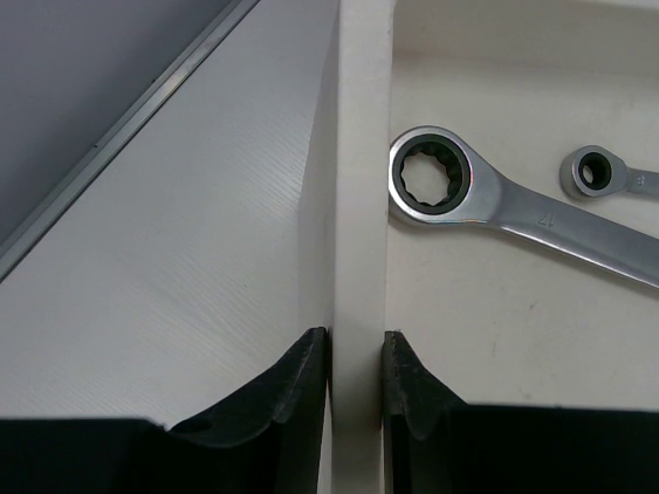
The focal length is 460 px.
- L/R of the smaller wrench near <656, 182> w.r.t. gripper: right
- the larger wrench near <527, 217> lateral side relative to the gripper: right
- the tray near <358, 176> separation from fingertips: 5.4 cm
- remaining stroke from fingertips to the larger wrench near <527, 217>: 3.3 cm
- the smaller wrench near <656, 182> z-depth: 16.5 cm
